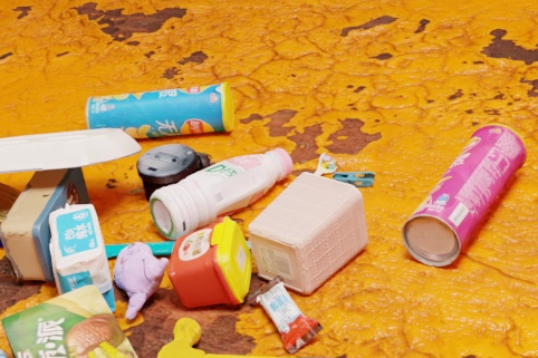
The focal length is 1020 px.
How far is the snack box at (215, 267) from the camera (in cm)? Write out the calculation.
Edge pixels: (221, 218), (221, 304)
Real size parallel to the image plane: about 9.9 cm
Size in the image = 304 - 218 = 86 px
Depth = focal length * real size / size in the image = 1020 * 9.9 / 86 = 117.4 cm
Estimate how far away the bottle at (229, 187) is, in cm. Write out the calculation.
Edge pixels: (153, 220), (290, 157)
Real size parallel to the image plane: about 19.2 cm
Size in the image = sqrt((290 - 153)^2 + (220 - 157)^2) = 151 px
Depth = focal length * real size / size in the image = 1020 * 19.2 / 151 = 129.7 cm
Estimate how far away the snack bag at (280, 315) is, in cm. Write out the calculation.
Edge pixels: (261, 285), (307, 343)
Real size parallel to the image plane: about 8.1 cm
Size in the image = sqrt((307 - 261)^2 + (343 - 285)^2) = 74 px
Depth = focal length * real size / size in the image = 1020 * 8.1 / 74 = 111.6 cm
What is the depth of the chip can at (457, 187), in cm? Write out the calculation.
Edge pixels: (514, 132), (416, 259)
Real size parallel to the image plane: about 18.8 cm
Size in the image = sqrt((514 - 416)^2 + (259 - 132)^2) = 160 px
Depth = focal length * real size / size in the image = 1020 * 18.8 / 160 = 119.8 cm
